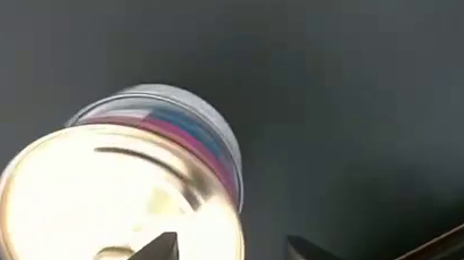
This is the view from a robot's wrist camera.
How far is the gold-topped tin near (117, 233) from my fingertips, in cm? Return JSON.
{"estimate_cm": 3.8}

